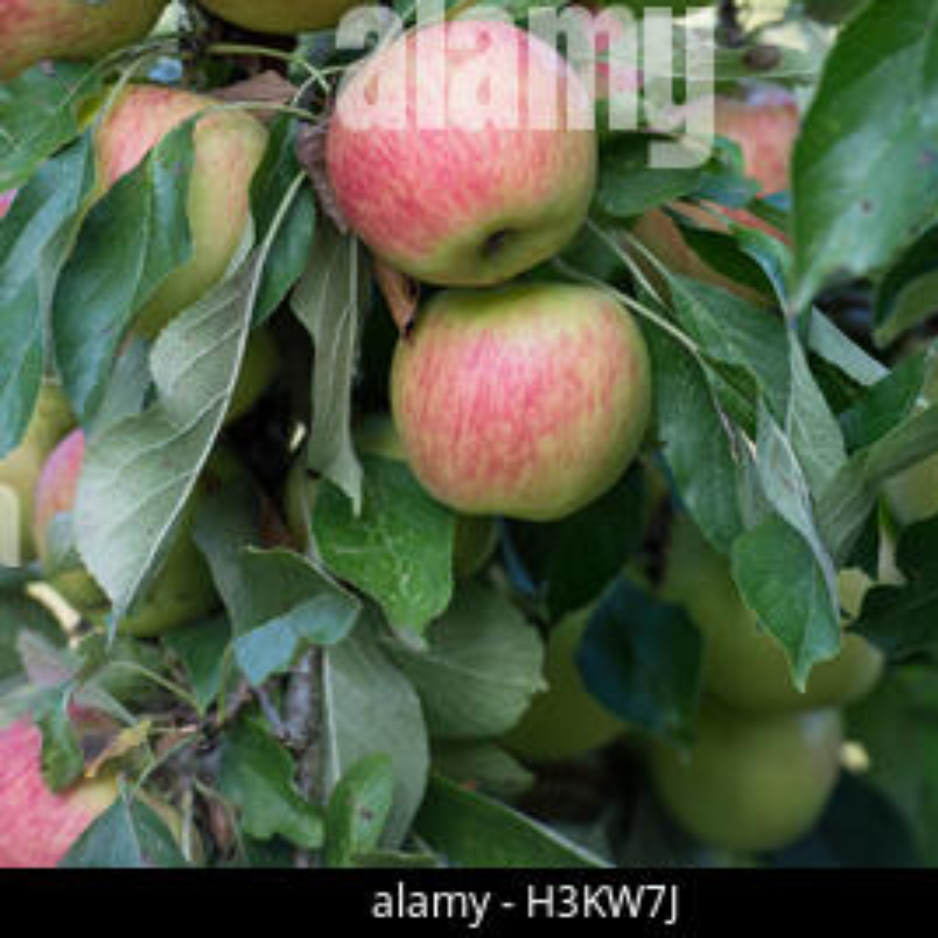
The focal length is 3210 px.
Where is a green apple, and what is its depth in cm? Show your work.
Position in the image: (750, 645)
Endpoints: (666, 568), (852, 701)
Size in the image = sqrt((852 - 666)**2 + (701 - 568)**2) = 229 px
Actual size ~ 7.5 cm
Depth = focal length * actual size / size in the image = 3210 * 7.5 / 229 = 105.1 cm
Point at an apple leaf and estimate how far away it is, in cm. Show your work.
Position in the image: (390, 544)
Endpoints: (365, 460), (435, 617)
Size in the image = sqrt((435 - 365)**2 + (617 - 460)**2) = 172 px
Actual size ~ 4.4 cm
Depth = focal length * actual size / size in the image = 3210 * 4.4 / 172 = 82.1 cm
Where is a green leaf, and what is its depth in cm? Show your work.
Position in the image: (120, 267)
Endpoints: (68, 393), (183, 124)
Size in the image = sqrt((183 - 68)**2 + (393 - 124)**2) = 293 px
Actual size ~ 7.3 cm
Depth = focal length * actual size / size in the image = 3210 * 7.3 / 293 = 80.0 cm
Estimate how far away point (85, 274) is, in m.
0.80
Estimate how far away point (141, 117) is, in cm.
82.4
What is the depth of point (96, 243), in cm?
80.4
